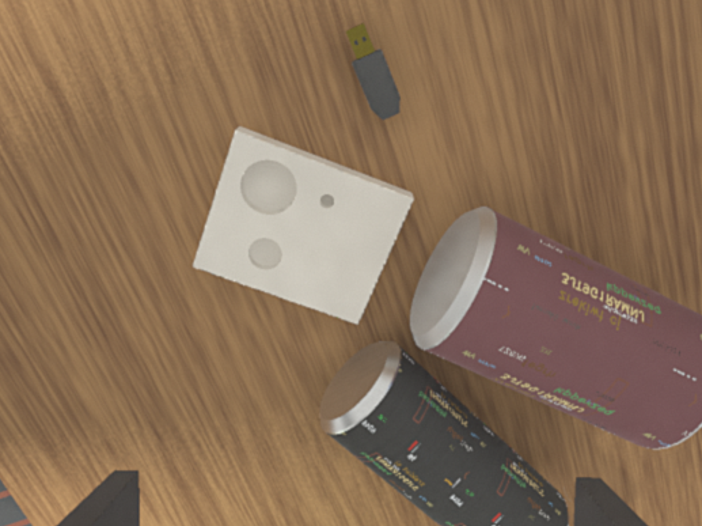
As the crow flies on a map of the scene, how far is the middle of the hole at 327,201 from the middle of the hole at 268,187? 26 millimetres.
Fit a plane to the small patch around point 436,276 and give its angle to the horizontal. 90°.
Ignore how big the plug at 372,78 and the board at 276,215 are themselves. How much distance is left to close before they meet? 26 millimetres.
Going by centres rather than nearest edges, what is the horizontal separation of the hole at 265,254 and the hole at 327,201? 38 millimetres.
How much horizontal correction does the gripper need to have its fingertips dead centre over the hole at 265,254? 42 millimetres.
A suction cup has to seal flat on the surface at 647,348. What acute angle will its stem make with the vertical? 30°.
